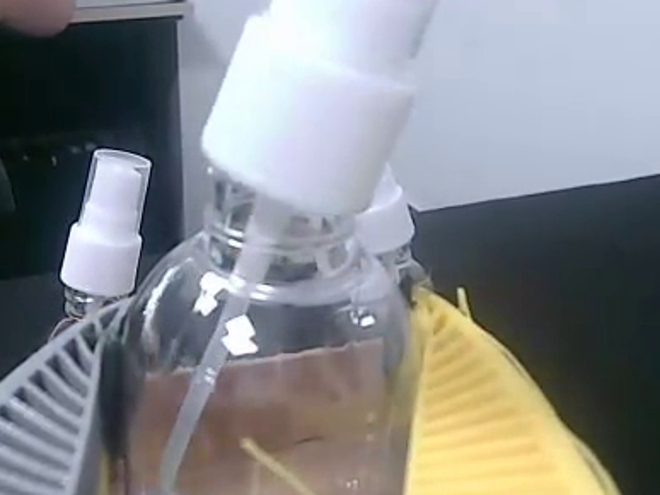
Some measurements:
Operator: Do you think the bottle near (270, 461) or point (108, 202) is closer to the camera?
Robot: Going with the bottle near (270, 461).
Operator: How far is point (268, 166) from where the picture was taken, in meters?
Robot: It's roughly 0.10 m from the lens.
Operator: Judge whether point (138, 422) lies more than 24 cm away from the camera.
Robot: no
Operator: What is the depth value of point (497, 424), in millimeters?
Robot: Estimated at 101 mm.
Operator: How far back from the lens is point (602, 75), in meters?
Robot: 0.91 m or so.
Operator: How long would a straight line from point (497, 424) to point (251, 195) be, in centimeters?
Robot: It comes to 4 cm.
